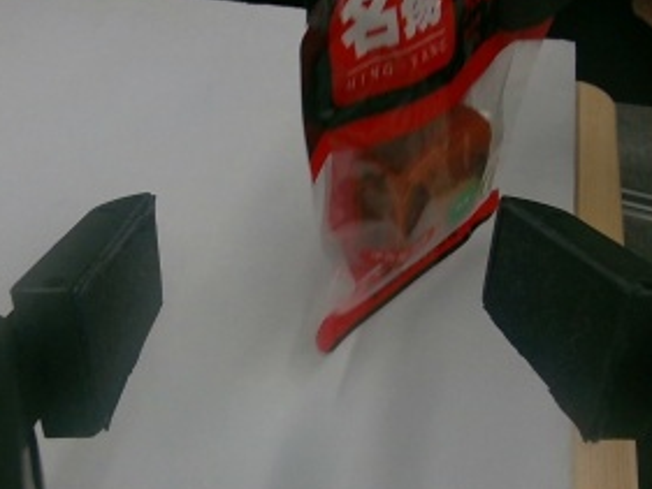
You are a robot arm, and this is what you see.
- What depth would a depth sensor at the camera report for the packet at (402, 140)? Roughly is fine.
- From the viewpoint of this photo, the packet at (402, 140) is 149 millimetres away.
- Would you say the spot at pixel (186, 462) or the spot at pixel (356, 89) is farther from the camera?
- Of the spot at pixel (186, 462) and the spot at pixel (356, 89), the more remote from the camera is the spot at pixel (186, 462).
- What distance is the spot at pixel (300, 402) from the camera at? Roughly is fine.
- The depth of the spot at pixel (300, 402) is 199 millimetres.
- Give the depth of the spot at pixel (476, 246) relative to the camera. Roughly is fine.
- In this image, the depth of the spot at pixel (476, 246) is roughly 254 millimetres.
